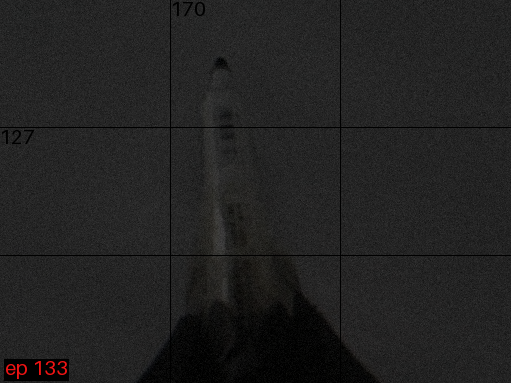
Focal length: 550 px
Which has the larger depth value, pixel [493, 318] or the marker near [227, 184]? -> Looks like pixel [493, 318].
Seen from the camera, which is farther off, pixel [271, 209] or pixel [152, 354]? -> Pixel [152, 354], it's more distant.
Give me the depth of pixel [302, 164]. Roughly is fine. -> The depth is 0.21 m.
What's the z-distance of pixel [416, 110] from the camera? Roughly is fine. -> 0.20 m from the camera.
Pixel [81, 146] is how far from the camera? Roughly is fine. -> 0.25 m.
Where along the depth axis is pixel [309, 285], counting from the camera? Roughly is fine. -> 0.23 m, roughly.
